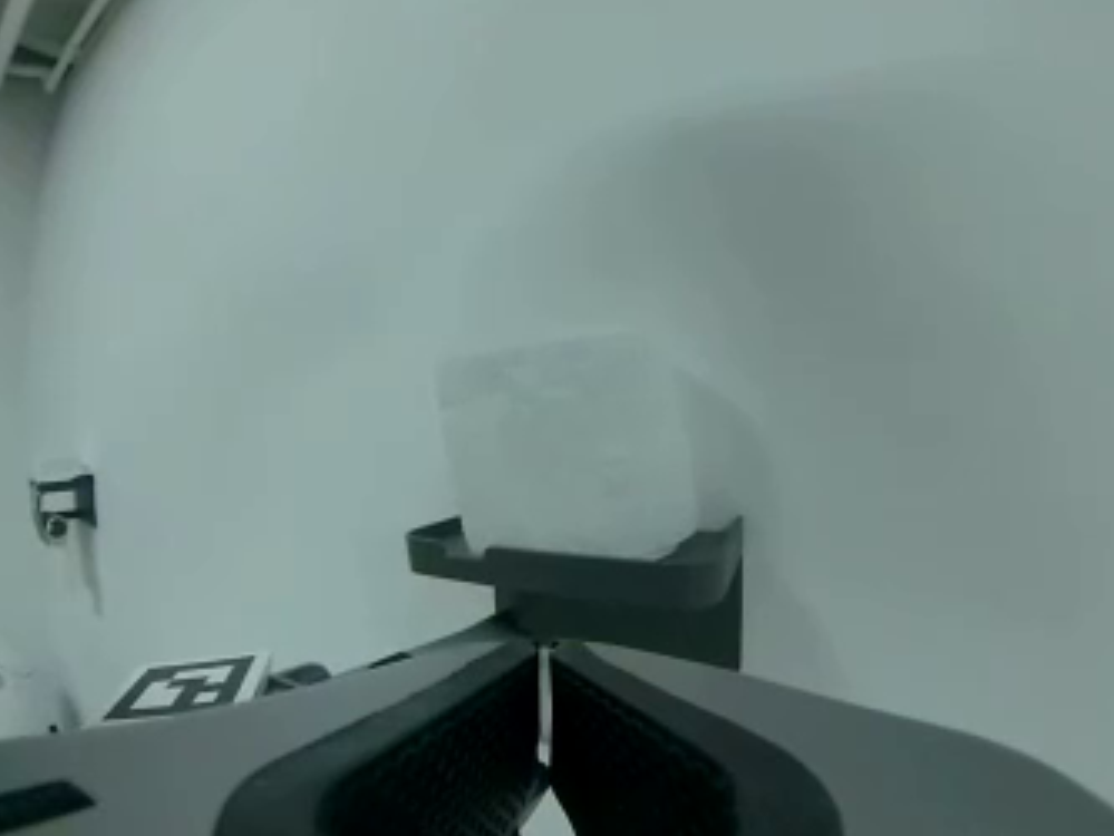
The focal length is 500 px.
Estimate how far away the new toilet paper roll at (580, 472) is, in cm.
22.0
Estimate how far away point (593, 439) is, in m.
0.22
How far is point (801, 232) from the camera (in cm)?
25.5
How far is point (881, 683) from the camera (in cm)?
22.3
